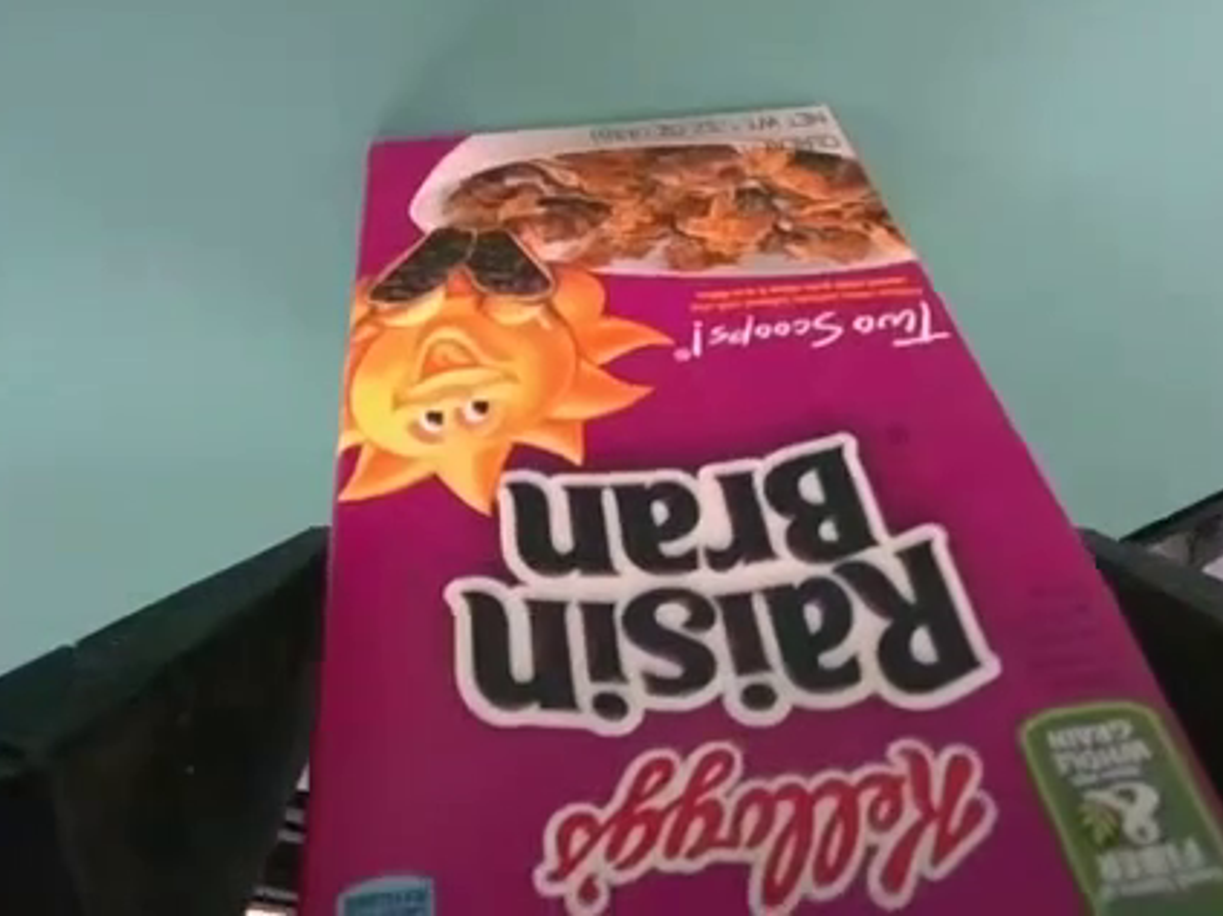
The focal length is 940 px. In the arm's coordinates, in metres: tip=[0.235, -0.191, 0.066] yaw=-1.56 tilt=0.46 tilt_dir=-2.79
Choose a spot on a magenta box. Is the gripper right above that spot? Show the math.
Magenta box: pixel (730, 596)
Spot straight below the gripper: (611, 236)
Error right in the image ≈ -0.004 m
Error up in the image ≈ 0.022 m, ignoring height (the point only appears below the landing spot because of the viewpoint)
Image right, in the arm's axes = (cos(yaw), sin(yaw)) = (cos(-1.56), sin(-1.56)) = (0.011, -1.000)
Image up, in the arm's axes = (-sin(yaw), cos(yaw)) = (1.000, 0.011)
Move = error right · image right + error up · image up = -0.004 · (0.011, -1.000) + 0.022 · (1.000, 0.011) = (0.022, 0.004) m
New position = tip + move = (0.235, -0.191) + (0.022, 0.004) = (0.257, -0.187) m
Distance to move = √(0.022² + 0.004²) = 0.022 m
Lined up (within 0.02 m)? 0.022 ≥ 0.02, so no
